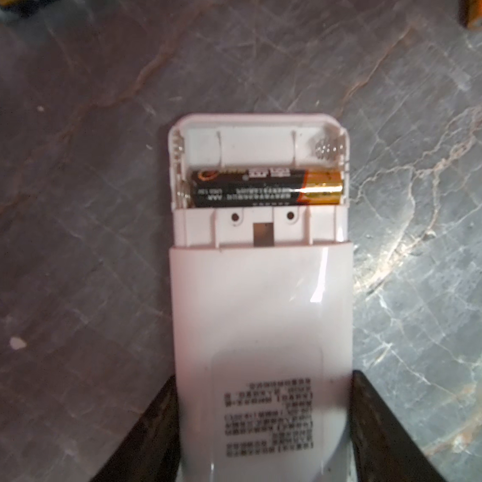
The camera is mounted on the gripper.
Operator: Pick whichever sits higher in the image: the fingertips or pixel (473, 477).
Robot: the fingertips
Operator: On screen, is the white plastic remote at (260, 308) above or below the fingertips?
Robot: above
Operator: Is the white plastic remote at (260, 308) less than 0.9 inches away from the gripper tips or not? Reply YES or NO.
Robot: NO
